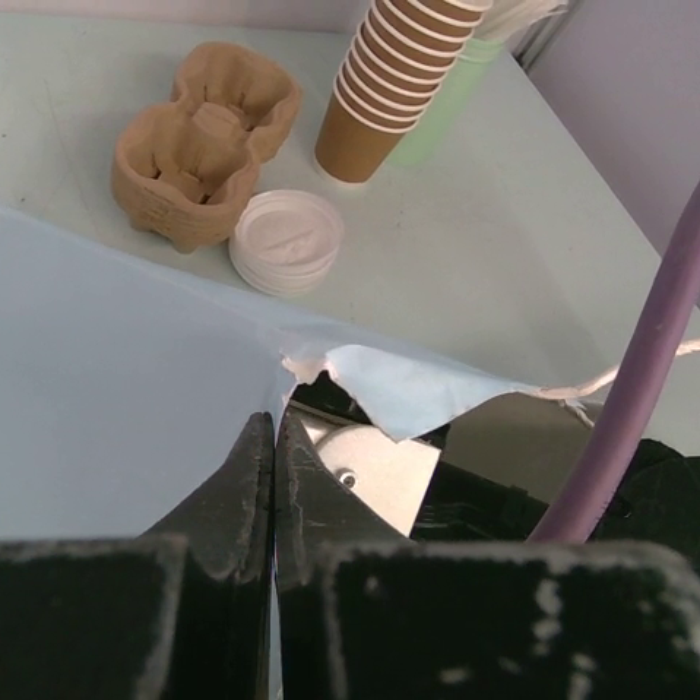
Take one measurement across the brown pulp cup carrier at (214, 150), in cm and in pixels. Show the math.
True span ≈ 10.3 cm
Opposite edges: (144, 110), (258, 176)
Span in the image = √((258 − 144)² + (176 − 110)²) = 132 px
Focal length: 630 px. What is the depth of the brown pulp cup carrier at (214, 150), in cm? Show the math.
Depth = focal length × true span / span in the image = 630 × 10.3 / 132 = 49.2 cm
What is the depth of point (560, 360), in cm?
62.3
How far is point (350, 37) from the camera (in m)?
0.798
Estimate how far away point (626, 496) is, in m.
0.154
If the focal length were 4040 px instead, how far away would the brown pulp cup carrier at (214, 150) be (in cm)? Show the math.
Depth = focal length × true span / span in the image = 4040 × 10.3 / 132 = 315.2 cm
